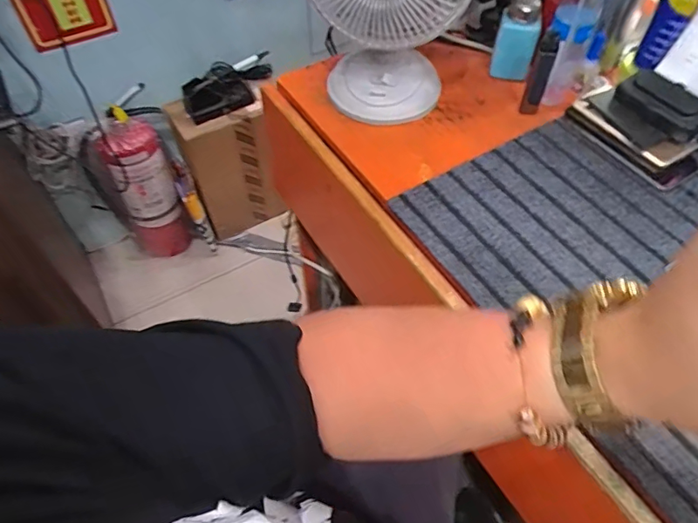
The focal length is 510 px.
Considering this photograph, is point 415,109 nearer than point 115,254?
Yes

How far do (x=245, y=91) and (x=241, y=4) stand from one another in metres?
0.221

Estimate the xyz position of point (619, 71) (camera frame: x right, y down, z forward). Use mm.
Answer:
(378, -267, 715)

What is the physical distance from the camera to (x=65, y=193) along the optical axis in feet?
4.819

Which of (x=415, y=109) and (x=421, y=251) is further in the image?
(x=415, y=109)

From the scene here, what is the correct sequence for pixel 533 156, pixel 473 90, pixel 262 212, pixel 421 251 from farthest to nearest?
pixel 262 212 → pixel 473 90 → pixel 533 156 → pixel 421 251

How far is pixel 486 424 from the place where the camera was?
27.5 cm

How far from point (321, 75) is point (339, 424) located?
1.856 feet

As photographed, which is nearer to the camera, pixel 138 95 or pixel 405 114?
pixel 405 114

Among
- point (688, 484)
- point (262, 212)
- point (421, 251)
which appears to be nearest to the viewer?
point (688, 484)

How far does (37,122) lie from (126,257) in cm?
46.7

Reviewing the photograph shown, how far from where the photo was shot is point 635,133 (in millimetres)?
603

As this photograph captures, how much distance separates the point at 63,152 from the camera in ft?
4.248

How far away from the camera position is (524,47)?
68.4 centimetres

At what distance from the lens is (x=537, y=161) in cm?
62.8

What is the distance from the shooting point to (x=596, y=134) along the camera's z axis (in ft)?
2.079

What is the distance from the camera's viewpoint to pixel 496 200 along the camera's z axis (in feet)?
1.927

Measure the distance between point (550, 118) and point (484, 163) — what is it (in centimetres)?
15.9

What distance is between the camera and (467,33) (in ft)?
2.699

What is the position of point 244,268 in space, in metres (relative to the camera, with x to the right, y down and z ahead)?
(-0.322, 0.020, 1.579)

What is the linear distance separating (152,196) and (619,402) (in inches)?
52.78

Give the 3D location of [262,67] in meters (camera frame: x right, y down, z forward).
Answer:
(-0.240, -0.538, 1.415)

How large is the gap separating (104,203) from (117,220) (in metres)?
0.103
